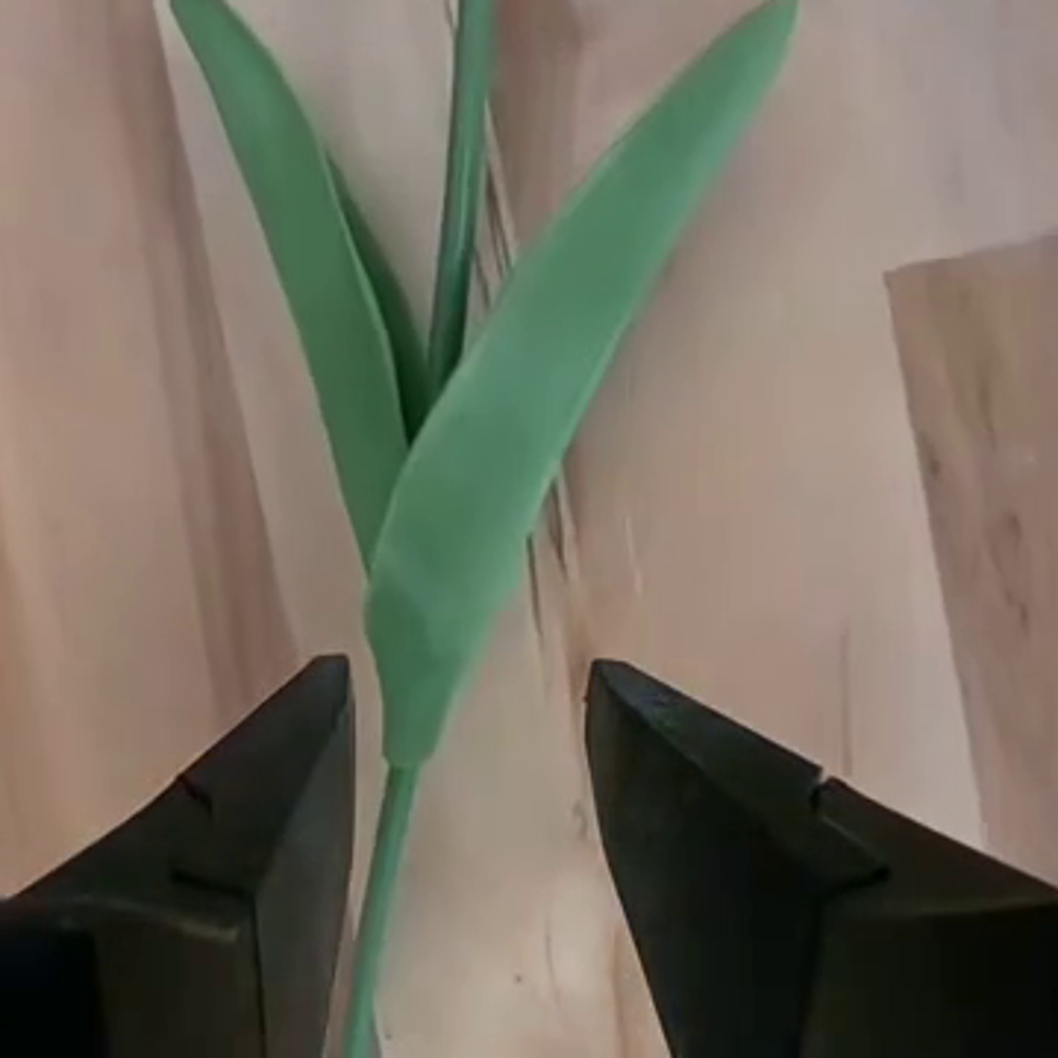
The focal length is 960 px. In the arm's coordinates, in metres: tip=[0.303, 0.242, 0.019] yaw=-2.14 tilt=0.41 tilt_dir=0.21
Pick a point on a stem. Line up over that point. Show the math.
Stem: pixel (398, 783)
Spot straight below the gripper: (530, 641)
Error right in the picture ≈ -0.018 m
Error up in the picture ≈ -0.021 m
Picture right, in the arm's axes = (cos(yaw), sin(yaw)) = (cos(-2.14), sin(-2.14)) = (-0.539, -0.842)
Picture up, in the arm's axes = (-sin(yaw), cos(yaw)) = (0.842, -0.539)
Move = error right * picture right + error up * picture up = -0.018 * (-0.539, -0.842) + (-0.021) * (0.842, -0.539) = (-0.008, 0.026) m
Goal = tip + move = (0.303, 0.242) + (-0.008, 0.026) = (0.295, 0.268) m
Distance to move = sqrt((-0.008)^2 + 0.026^2) = 0.027 m
Lined up to begin with (within 0.02 m)? 0.027 >= 0.02, so no
